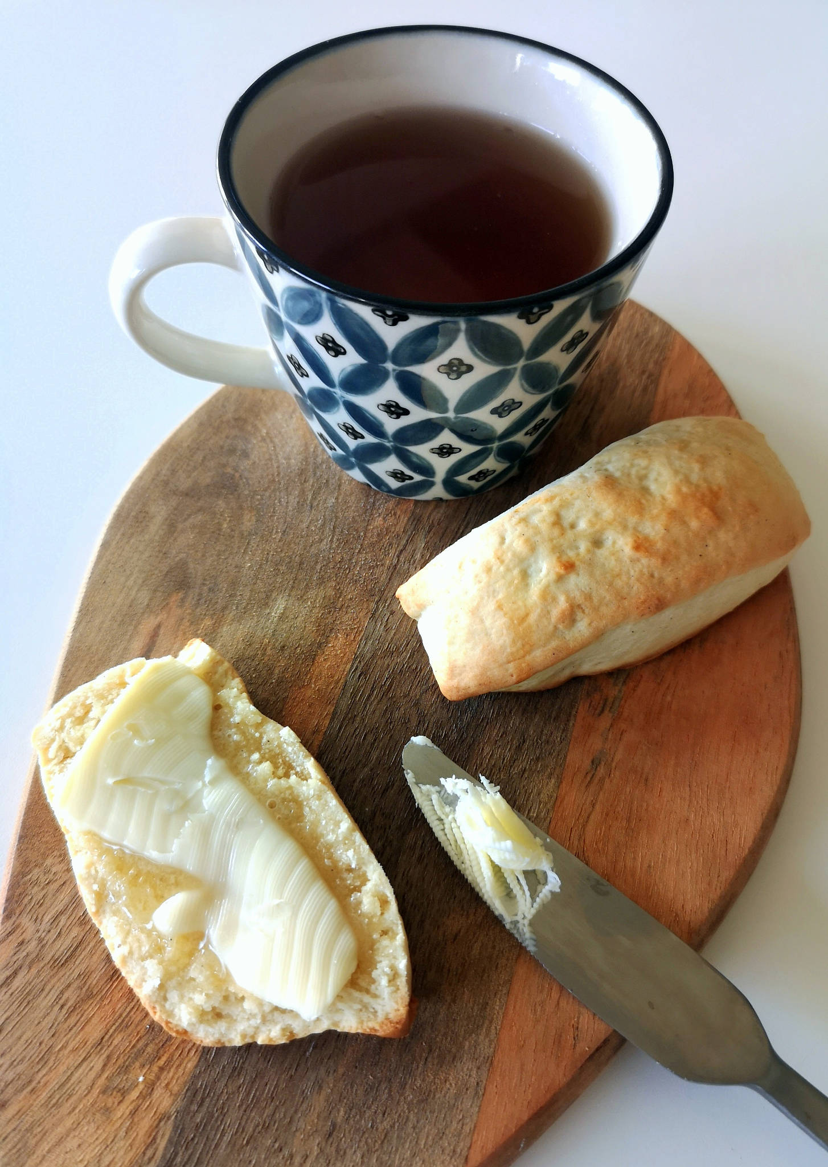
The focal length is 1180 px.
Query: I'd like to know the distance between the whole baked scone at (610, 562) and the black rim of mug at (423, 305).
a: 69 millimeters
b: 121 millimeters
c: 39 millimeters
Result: a: 69 millimeters
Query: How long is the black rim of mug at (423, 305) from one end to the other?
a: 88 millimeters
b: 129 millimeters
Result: a: 88 millimeters
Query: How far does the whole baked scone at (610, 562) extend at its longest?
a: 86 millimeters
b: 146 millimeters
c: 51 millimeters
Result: a: 86 millimeters
